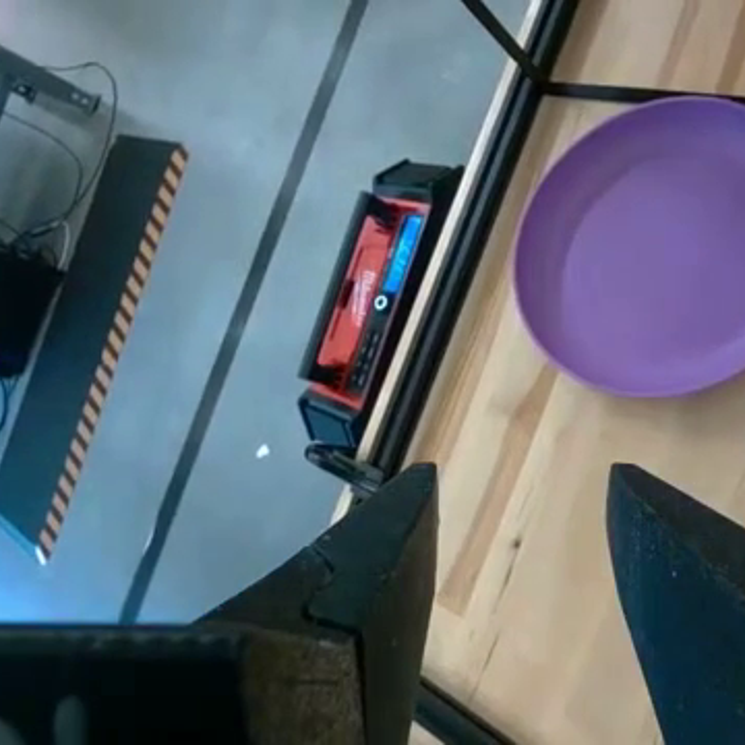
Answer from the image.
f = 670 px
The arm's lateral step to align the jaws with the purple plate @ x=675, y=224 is 12 centimetres to the right.
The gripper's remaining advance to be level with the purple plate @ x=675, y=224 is 35 centimetres.
